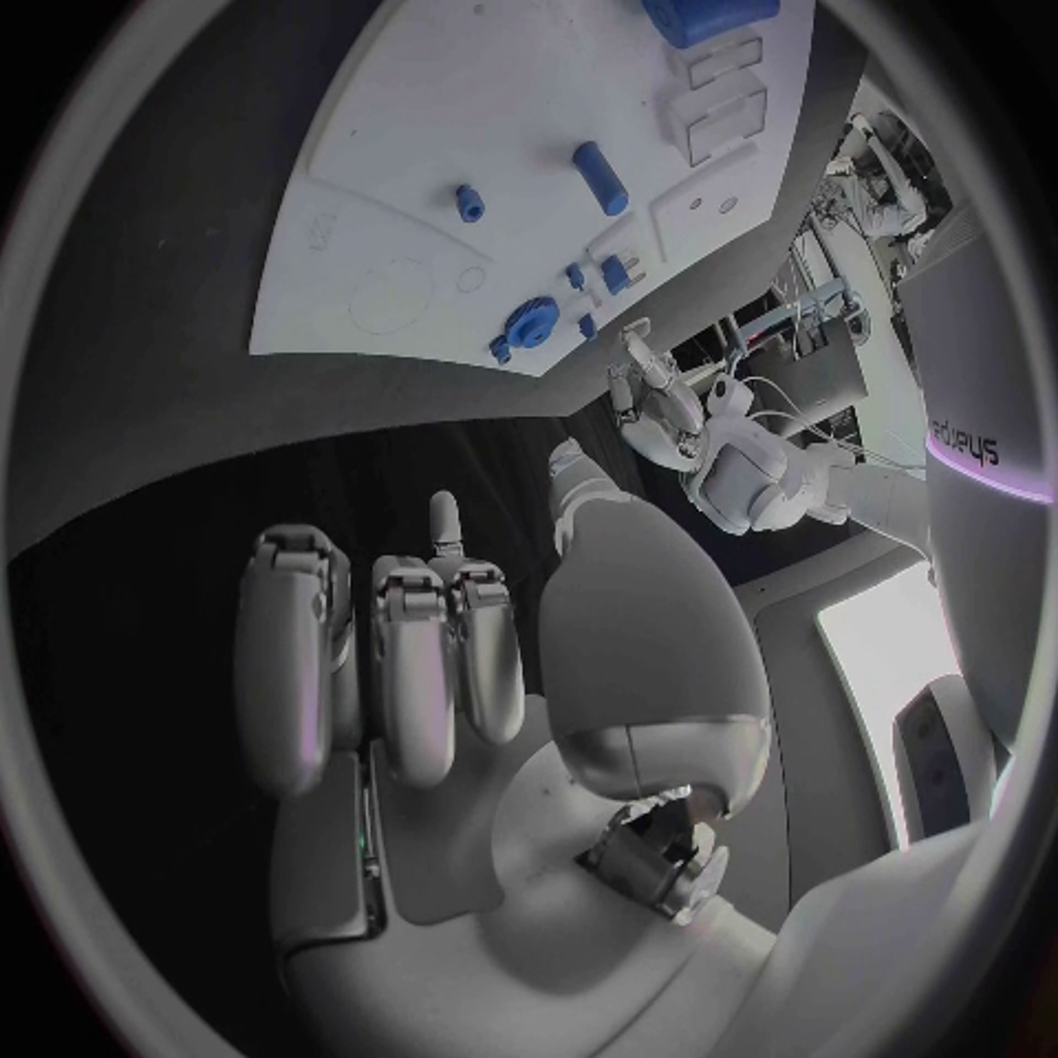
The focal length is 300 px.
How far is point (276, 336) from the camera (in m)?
0.137
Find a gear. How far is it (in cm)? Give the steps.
Position in the image: (527, 325)
Edge pixels: (509, 346), (554, 301)
Apparent size = √((554 − 509)² + (346 − 301)²) = 64 px
Real size ≈ 6.1 cm
Depth = focal length × real size / apparent size = 300 × 6.1 / 64 = 28.6 cm
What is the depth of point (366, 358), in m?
0.221
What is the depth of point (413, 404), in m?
0.337
